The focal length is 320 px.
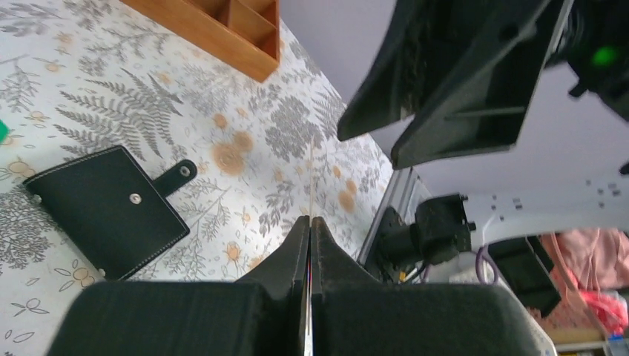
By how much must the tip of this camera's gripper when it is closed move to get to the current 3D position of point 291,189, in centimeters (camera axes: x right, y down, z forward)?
(-3.3, -0.7, 30.4)

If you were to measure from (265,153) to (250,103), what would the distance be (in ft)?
0.277

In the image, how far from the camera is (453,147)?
176 millimetres

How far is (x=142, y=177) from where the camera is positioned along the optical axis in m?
0.291

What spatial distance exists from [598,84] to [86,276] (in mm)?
411

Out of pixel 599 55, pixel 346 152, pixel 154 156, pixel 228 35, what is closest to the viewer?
pixel 599 55

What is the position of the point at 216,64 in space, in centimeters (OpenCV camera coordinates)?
(-14.4, -16.8, 45.7)

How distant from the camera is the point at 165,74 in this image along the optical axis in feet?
1.261

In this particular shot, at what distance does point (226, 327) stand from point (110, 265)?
10.57 inches

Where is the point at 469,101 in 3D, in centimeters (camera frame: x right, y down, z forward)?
(8.1, -4.2, 16.7)

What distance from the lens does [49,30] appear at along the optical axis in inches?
12.13

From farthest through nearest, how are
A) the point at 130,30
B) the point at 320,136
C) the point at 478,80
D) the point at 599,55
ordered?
the point at 320,136 > the point at 130,30 > the point at 599,55 > the point at 478,80

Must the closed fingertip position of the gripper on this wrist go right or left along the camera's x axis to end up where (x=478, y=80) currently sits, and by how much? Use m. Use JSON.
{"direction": "right", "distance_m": 0.085}

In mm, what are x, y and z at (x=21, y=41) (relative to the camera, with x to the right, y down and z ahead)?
(-266, -126, 286)

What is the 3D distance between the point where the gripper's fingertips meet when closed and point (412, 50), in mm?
127

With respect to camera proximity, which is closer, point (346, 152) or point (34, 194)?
point (34, 194)

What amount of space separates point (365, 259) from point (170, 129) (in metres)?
0.332

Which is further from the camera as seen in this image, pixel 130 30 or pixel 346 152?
pixel 346 152

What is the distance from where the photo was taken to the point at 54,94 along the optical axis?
28.5 cm

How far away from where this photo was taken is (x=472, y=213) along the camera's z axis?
17.27 inches

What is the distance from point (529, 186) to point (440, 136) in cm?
68.5

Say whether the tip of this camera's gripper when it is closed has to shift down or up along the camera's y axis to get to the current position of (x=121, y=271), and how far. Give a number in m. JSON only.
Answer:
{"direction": "down", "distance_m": 0.053}

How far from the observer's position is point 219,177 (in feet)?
1.228

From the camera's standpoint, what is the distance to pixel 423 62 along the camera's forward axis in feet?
0.683

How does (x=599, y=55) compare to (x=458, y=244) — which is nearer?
(x=599, y=55)

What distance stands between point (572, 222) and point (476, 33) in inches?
13.54

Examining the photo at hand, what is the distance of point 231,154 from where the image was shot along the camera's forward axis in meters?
0.403
